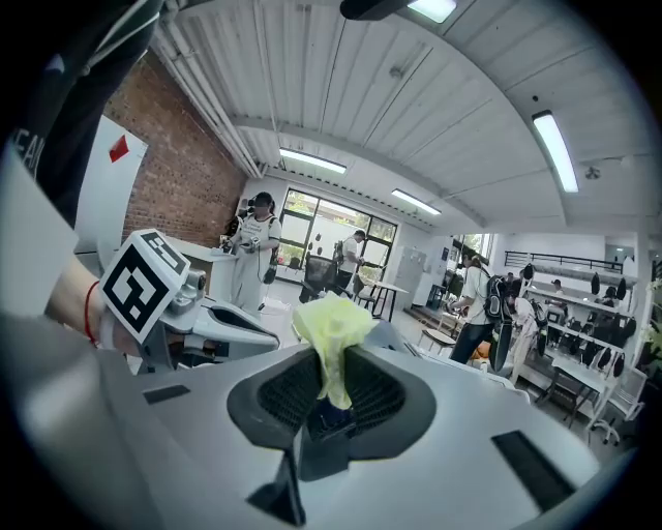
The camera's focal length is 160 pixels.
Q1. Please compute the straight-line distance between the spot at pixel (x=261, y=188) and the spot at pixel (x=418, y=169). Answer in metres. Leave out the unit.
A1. 3.77

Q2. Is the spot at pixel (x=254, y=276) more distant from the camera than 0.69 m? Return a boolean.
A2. True

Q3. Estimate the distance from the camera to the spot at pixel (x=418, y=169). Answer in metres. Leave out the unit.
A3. 2.27

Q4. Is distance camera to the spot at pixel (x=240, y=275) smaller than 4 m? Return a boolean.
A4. True

